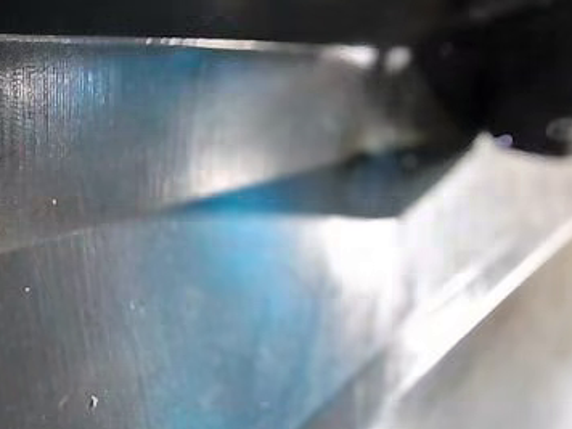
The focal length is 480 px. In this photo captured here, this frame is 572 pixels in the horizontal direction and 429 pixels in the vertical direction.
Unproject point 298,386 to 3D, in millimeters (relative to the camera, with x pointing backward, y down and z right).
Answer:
(-116, 40, 3)

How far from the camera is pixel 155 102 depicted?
3.69 inches

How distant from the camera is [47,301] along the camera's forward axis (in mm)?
90

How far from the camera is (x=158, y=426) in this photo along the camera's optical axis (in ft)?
0.33

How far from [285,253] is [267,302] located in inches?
0.48

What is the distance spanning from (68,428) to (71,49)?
0.07 meters

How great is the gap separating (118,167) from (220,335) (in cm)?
4.2

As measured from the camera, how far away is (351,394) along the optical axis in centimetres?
12.1

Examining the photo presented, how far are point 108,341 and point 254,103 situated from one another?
5.7 centimetres

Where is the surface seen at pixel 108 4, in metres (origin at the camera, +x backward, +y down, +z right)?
(-0.079, -0.035, -0.029)

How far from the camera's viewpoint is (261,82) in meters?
0.11

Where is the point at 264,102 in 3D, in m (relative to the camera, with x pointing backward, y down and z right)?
(-0.108, -0.026, -0.005)

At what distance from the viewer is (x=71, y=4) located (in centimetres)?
7.0

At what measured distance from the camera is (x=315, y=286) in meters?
0.12

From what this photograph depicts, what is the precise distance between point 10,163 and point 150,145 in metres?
0.02

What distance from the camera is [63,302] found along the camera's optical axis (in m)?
0.09

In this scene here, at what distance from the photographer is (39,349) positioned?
8.9 centimetres
